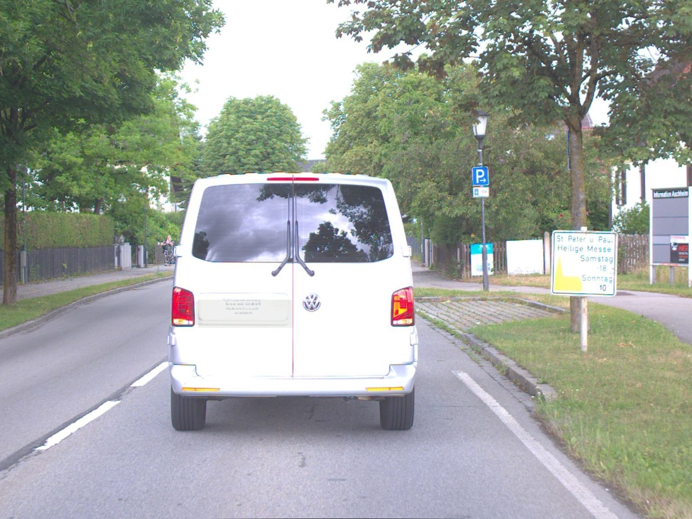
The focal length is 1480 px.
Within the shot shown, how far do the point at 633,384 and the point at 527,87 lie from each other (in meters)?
7.35

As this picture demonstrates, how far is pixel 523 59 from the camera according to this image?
17.5m

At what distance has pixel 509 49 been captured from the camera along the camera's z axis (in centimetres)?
1813

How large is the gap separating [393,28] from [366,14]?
3.03ft

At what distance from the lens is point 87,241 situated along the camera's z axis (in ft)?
178

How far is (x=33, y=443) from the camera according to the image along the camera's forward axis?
10.8 meters

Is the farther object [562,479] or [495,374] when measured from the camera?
[495,374]

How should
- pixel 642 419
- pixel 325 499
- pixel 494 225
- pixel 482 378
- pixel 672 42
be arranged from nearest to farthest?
1. pixel 325 499
2. pixel 642 419
3. pixel 482 378
4. pixel 672 42
5. pixel 494 225

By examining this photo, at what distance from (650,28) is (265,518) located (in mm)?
12092

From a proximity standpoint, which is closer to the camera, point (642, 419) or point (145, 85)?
point (642, 419)

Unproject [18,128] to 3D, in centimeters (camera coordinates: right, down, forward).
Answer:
(-802, -318, 3619)

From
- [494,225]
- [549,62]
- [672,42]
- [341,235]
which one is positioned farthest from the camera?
[494,225]

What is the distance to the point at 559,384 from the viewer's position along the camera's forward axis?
45.8ft

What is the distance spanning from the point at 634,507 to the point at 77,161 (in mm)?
55679

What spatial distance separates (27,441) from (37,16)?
11.1 m

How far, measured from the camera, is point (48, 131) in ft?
99.2

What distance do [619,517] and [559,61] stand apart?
1219 cm

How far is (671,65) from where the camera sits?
66.9 ft

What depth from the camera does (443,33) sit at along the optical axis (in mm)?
19697

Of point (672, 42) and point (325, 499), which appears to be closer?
point (325, 499)

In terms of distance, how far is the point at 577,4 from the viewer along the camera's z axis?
20.8 meters

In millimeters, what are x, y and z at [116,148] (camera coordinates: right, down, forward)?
(-9477, -4544, 61172)

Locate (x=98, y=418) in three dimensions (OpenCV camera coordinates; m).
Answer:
(-2.06, 1.31, 12.29)
